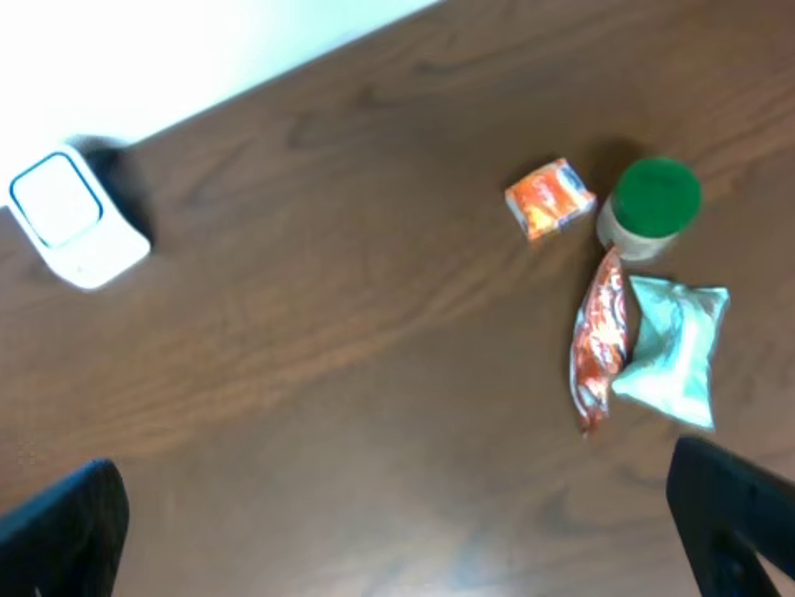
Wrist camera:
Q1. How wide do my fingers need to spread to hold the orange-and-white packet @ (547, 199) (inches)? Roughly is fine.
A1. about 3 inches

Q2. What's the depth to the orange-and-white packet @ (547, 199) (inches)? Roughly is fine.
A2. about 20 inches

